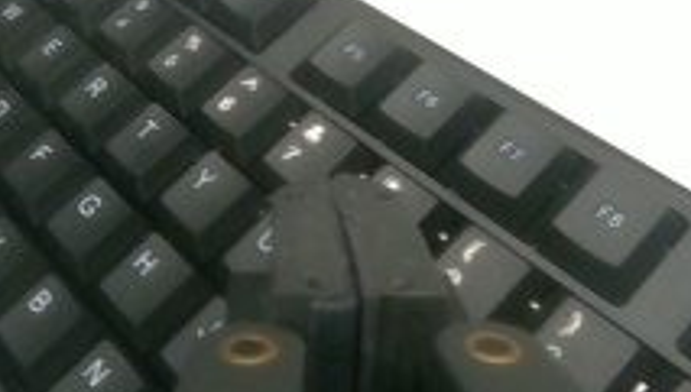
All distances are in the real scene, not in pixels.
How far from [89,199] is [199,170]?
0.077 feet

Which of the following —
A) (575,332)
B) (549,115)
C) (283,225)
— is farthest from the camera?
(549,115)

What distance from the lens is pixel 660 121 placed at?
0.485 feet

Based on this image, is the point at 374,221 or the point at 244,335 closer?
the point at 244,335

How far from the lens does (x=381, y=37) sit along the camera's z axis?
0.145 m

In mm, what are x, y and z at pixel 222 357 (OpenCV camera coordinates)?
(-12, 16, 68)

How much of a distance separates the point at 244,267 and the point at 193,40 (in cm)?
5.7

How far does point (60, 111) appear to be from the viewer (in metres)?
0.150

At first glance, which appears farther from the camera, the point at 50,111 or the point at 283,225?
the point at 50,111

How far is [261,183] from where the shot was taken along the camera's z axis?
0.448 ft

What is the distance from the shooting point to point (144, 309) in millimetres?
123

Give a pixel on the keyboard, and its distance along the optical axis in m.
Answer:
(69, 102), 0.149 m

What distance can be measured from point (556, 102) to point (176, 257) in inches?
3.34

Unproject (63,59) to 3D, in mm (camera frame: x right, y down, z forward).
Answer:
(-65, -32, 156)

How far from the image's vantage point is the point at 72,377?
0.390 ft

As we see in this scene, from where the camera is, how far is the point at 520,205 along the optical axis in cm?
12.4

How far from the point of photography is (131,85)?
14.9 cm

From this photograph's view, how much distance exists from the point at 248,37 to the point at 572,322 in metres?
0.087
